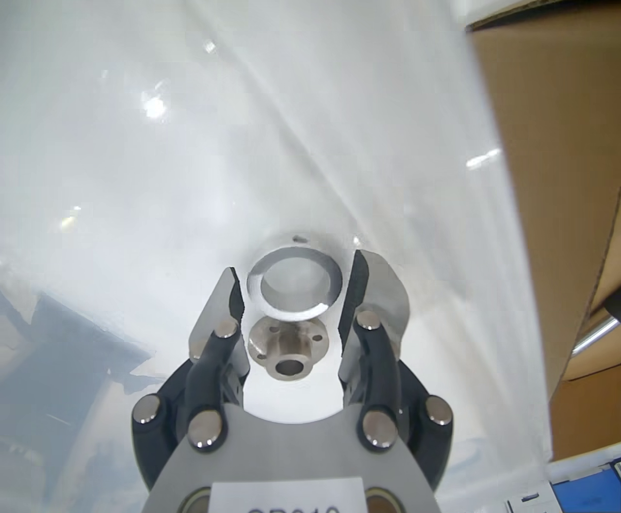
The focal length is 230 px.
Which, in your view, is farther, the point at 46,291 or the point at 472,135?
the point at 46,291

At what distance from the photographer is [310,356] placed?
0.497 feet

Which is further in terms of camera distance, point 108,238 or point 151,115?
point 108,238

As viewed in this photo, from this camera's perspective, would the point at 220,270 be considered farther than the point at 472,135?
Yes

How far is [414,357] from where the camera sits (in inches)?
7.68

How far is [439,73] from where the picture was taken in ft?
0.269

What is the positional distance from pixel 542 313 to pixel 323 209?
17.7cm

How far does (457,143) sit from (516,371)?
0.231 metres

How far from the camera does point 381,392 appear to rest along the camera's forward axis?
65 mm

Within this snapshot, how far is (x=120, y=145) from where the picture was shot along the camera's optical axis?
0.104 metres

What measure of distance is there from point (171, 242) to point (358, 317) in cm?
11.6

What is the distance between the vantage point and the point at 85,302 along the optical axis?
0.573 feet

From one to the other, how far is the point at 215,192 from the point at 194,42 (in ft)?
0.199

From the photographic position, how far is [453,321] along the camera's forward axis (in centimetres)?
16.5

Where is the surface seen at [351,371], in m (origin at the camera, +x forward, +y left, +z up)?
(0.084, -0.018, -0.043)

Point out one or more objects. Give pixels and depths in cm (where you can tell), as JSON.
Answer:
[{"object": "flanged hub", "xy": [286, 351], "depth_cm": 15.1}, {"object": "metal ring", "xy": [296, 313]}]

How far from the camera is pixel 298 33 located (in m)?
0.078

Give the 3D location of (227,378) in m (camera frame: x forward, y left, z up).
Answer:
(0.074, 0.024, -0.039)
